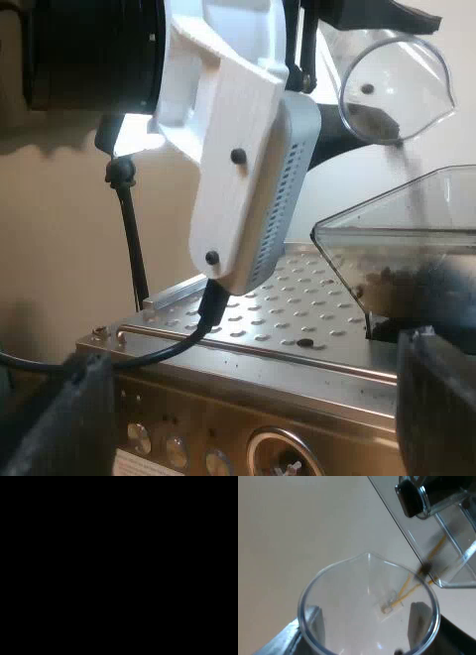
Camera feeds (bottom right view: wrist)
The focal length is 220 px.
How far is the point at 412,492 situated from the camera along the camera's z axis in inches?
5.52

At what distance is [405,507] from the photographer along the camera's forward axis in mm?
150

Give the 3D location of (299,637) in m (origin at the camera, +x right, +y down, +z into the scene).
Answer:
(-0.022, 0.025, 0.085)

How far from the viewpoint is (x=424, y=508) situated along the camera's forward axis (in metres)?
0.142

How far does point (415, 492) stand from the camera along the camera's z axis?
138 millimetres

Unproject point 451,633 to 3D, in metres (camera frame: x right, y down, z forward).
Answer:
(0.033, 0.023, 0.083)

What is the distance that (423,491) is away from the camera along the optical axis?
13.3cm

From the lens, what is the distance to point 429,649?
92 mm

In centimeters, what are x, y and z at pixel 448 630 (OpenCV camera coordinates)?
(3.3, 2.2, 8.5)

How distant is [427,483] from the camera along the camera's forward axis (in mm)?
128

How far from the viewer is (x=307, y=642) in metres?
0.090

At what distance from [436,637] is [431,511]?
0.085 meters

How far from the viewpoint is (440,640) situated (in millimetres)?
81
